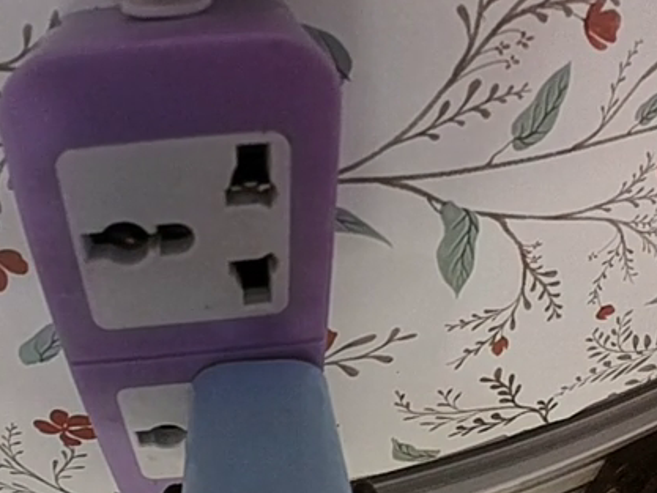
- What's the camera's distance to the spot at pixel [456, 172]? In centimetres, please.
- 12.3 centimetres
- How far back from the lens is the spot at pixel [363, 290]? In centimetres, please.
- 13.6 centimetres
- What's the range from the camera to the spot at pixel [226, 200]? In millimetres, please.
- 78 millimetres
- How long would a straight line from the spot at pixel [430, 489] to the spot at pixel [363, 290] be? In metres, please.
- 0.138 metres
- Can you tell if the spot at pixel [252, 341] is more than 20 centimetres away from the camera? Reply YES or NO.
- NO
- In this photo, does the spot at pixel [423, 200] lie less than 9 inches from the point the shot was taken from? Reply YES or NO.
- YES
